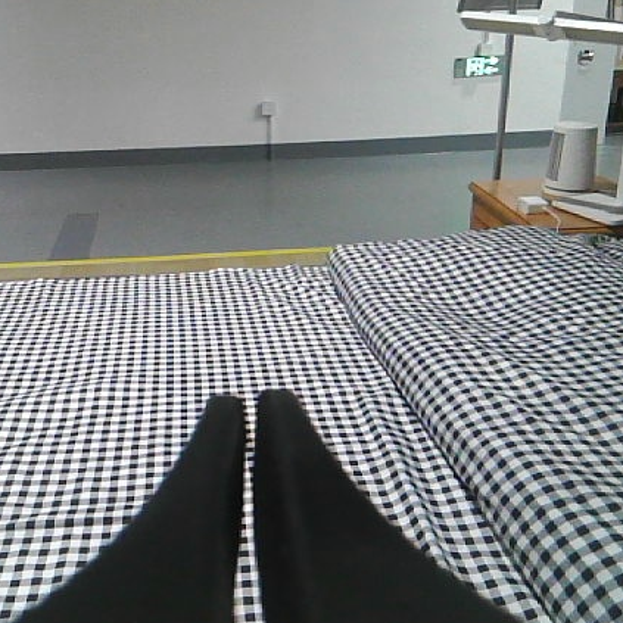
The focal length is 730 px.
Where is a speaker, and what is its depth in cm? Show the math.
Position in the image: (572, 159)
Edges: (567, 191), (577, 122)
Size in pixels = √((577 − 567)² + (191 − 122)²) = 70 px
Physical size ≈ 17.8 cm
Depth = focal length × physical size / size in pixels = 730 × 17.8 / 70 = 185.6 cm
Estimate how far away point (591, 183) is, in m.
1.94
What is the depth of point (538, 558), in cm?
67.9
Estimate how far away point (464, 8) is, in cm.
222.0
